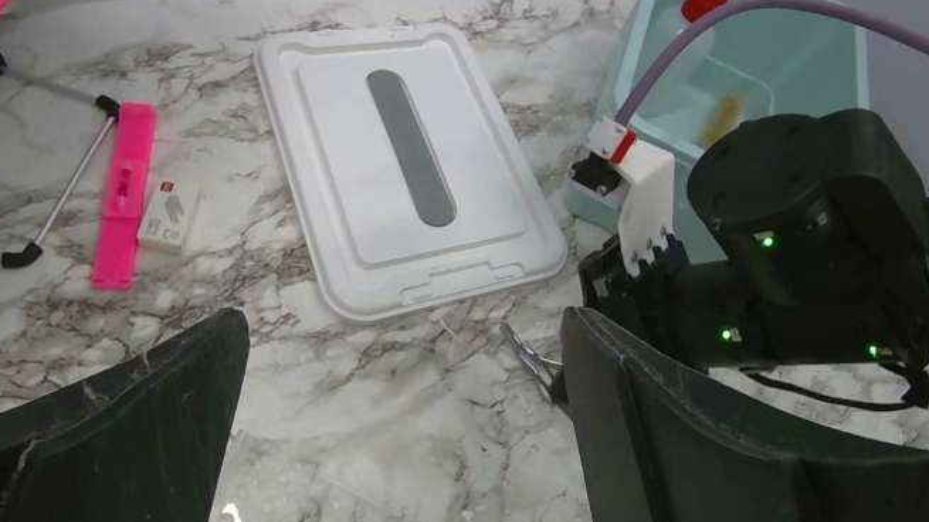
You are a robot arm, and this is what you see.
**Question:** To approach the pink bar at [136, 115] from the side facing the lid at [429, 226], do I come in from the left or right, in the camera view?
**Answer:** Right

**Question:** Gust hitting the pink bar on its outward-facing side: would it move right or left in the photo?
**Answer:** Right

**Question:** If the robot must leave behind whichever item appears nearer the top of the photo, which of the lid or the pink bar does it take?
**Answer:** The lid

